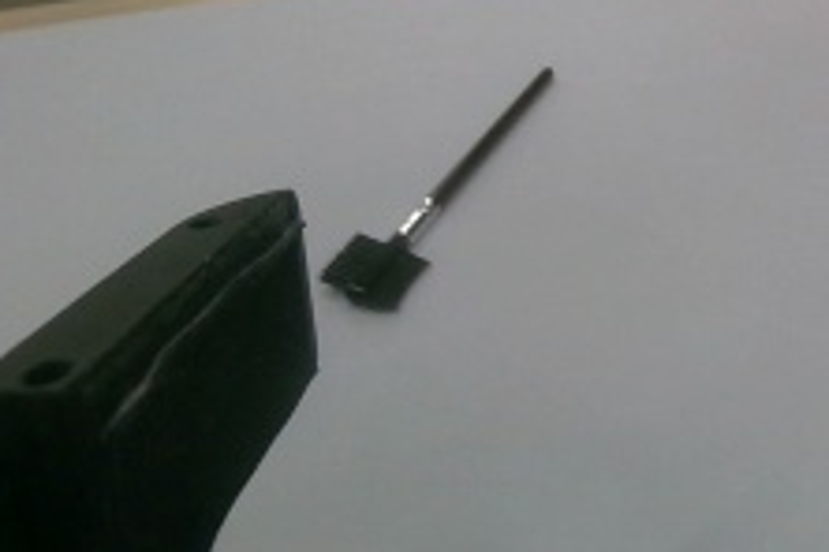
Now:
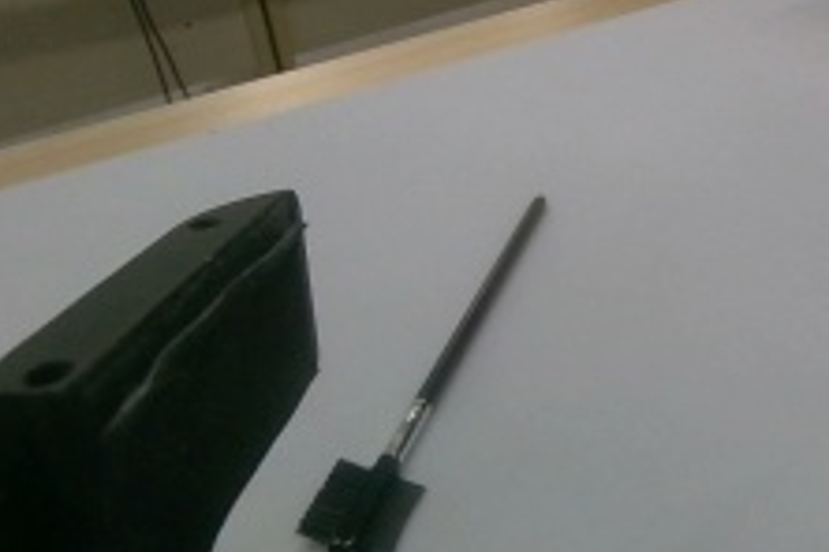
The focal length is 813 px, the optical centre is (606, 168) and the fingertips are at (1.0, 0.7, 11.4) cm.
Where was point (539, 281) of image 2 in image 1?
[542, 131]
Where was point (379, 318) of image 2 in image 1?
[396, 143]
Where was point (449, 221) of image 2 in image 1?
[464, 82]
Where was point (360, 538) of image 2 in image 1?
[371, 288]
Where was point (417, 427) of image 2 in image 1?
[427, 219]
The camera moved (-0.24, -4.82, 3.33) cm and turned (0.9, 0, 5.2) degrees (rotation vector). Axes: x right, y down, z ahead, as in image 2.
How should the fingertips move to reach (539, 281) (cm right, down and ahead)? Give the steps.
Same point in image 1: (542, 131)
Lens distortion: small
With the camera's turn undone = (542, 131) rotated by (-0.9, 0, -5.2) degrees = (540, 150)
Shift in y = 150 - 281 = -131 px
Pixels from centre = 150 - 168 = -18 px
Depth = (focal length * move down - pixels from centre * move ahead) / shift = (813 * (-4.82) - (-18) * 3.33) / (-131) = (-3918.66 - (-59.94)) / (-131) = -3858.72 / (-131) = 29.5 cm
Right of the camera = (x - centre x) * depth / focal length = (539 - 606) * 29.5 / 813 = -2.4 cm
Down from the camera = (y - centre y) * depth / focal length = (281 - 168) * 29.5 / 813 = 4.1 cm
Offset = (right, down, depth) - fingertips = (-2.4, 4.1, 29.5) - (1.0, 0.7, 11.4) = (-3.4, 3.4, 18.1) cm
Would closing now pinch that exact spot? no
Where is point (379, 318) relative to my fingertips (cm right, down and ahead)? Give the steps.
Same point in image 1: (396, 143)
Lens distortion: small
With the camera's turn undone = (396, 143) rotated by (-0.9, 0, -5.2) degrees = (395, 175)
Shift in y = 175 - 318 = -143 px
Pixels from centre = 175 - 168 = 7 px
Depth = (focal length * move down - pixels from centre * move ahead) / shift = (813 * (-4.82) - 7 * 3.33) / (-143) = (-3918.66 - 23.31) / (-143) = -3941.97 / (-143) = 27.6 cm
Right of the camera = (x - centre x) * depth / focal length = (379 - 606) * 27.6 / 813 = -7.7 cm
Down from the camera = (y - centre y) * depth / focal length = (318 - 168) * 27.6 / 813 = 5.1 cm
Offset = (right, down, depth) - fingertips = (-7.7, 5.1, 27.6) - (1.0, 0.7, 11.4) = (-8.7, 4.4, 16.2) cm
Would closing now pinch that exact spot? no
